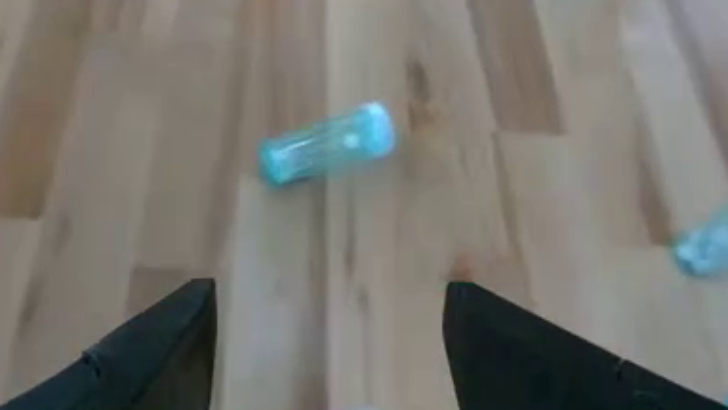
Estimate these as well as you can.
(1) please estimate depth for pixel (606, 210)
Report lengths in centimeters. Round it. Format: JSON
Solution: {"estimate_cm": 33}
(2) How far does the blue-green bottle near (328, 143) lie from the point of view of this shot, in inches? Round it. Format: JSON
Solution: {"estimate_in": 12}
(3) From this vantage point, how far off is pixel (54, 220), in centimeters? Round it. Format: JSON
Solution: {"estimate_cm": 27}
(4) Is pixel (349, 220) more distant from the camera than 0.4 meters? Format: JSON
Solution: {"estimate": false}
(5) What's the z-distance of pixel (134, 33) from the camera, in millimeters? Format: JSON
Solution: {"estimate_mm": 328}
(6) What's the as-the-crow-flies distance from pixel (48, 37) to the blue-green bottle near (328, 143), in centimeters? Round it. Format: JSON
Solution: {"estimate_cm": 17}
